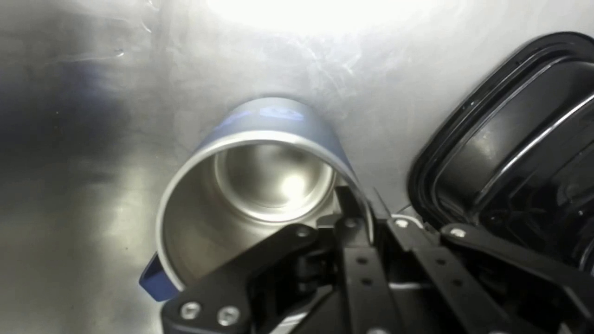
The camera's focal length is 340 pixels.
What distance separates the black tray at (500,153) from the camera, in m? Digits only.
0.199
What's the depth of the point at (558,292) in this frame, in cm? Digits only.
9.5
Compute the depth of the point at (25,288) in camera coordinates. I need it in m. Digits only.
0.233
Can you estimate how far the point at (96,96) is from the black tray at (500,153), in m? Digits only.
0.240
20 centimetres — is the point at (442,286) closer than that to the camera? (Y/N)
Y.
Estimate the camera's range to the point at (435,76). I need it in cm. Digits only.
21.1
